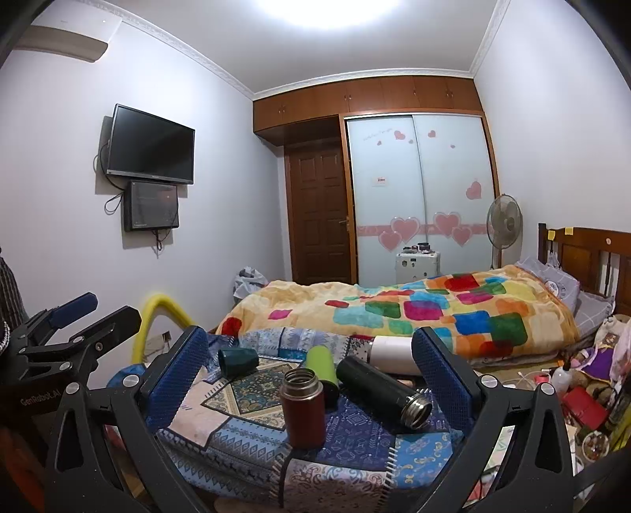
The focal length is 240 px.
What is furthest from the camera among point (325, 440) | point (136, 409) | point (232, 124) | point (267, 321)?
point (232, 124)

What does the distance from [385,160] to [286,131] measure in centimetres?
123.0

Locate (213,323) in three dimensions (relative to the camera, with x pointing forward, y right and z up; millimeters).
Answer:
(1824, -770, -500)

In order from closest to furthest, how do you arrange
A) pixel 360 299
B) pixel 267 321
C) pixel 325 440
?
pixel 325 440 < pixel 267 321 < pixel 360 299

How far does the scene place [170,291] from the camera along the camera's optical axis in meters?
1.440

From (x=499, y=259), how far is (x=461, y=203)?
0.642 m

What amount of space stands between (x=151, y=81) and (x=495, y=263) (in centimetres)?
302.9

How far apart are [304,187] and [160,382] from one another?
3.139m

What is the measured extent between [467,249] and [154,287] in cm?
257.9

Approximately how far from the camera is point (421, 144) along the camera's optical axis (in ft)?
6.487

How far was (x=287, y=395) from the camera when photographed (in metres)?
0.280

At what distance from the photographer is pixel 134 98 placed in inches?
38.81

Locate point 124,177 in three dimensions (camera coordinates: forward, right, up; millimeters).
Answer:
(1038, -1051, 482)

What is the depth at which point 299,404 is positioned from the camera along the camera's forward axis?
0.892 ft

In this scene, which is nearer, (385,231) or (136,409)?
(136,409)

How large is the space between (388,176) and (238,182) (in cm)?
145.1

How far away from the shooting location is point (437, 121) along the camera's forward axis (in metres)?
1.872

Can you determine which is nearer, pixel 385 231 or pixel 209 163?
pixel 209 163

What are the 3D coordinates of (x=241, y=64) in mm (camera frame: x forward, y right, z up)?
(1708, -642, 1886)

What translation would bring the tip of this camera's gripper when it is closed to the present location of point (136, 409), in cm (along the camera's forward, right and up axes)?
(-7.7, -5.6, -1.1)

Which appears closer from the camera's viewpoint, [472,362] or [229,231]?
[472,362]

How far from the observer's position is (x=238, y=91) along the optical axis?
82.80 inches

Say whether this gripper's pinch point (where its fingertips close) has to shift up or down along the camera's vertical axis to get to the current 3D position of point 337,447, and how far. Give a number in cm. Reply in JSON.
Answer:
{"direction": "down", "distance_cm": 23.8}

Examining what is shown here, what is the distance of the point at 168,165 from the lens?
1.300m

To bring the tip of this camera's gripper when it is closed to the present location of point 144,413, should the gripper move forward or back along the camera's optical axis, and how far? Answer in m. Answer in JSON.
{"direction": "back", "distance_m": 0.069}

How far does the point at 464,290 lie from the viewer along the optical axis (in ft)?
3.272

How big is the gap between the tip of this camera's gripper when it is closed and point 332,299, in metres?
0.943
